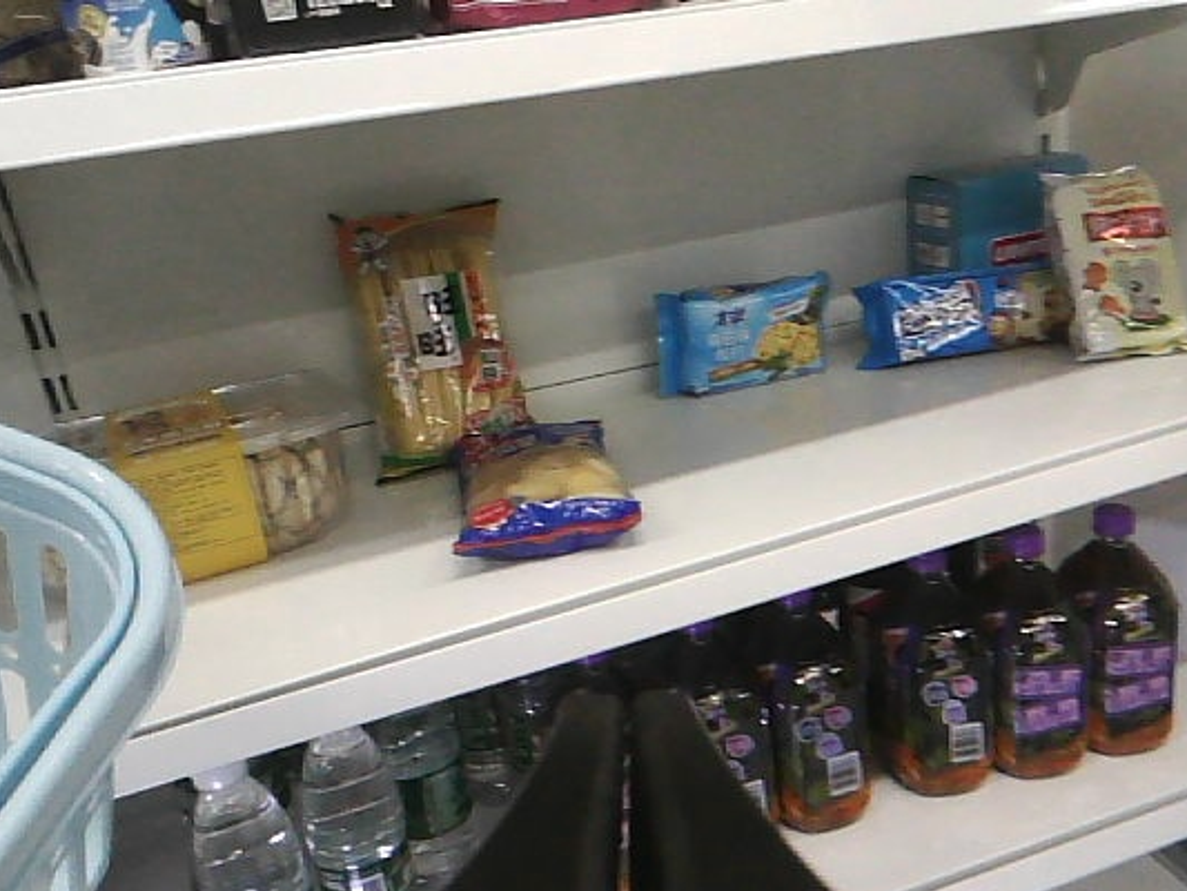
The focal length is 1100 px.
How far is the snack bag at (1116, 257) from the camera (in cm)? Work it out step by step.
Real size ~ 15.8 cm
Edge pixels: (1100, 171), (1134, 355)
Apparent size = sqrt((1134 - 1100)**2 + (355 - 171)**2) = 187 px
Depth = focal length * real size / apparent size = 1100 * 15.8 / 187 = 92.9 cm
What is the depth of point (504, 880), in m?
0.080
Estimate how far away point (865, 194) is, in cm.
102.3
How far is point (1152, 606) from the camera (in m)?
0.853
